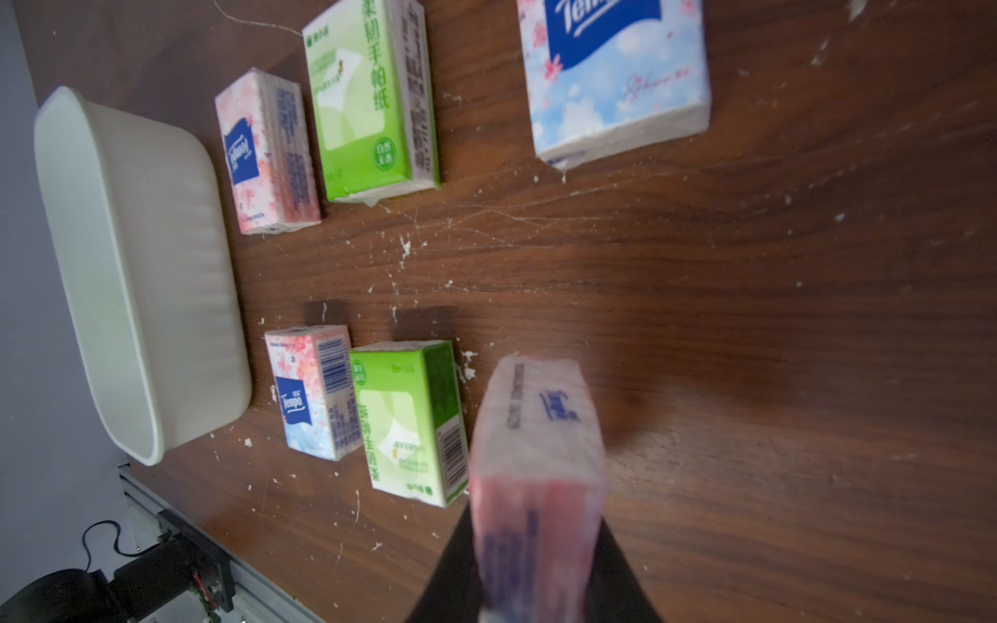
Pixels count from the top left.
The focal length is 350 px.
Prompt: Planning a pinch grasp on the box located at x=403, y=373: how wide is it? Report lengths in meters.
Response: around 0.055 metres

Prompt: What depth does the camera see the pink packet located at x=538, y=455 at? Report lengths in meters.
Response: around 0.066 metres

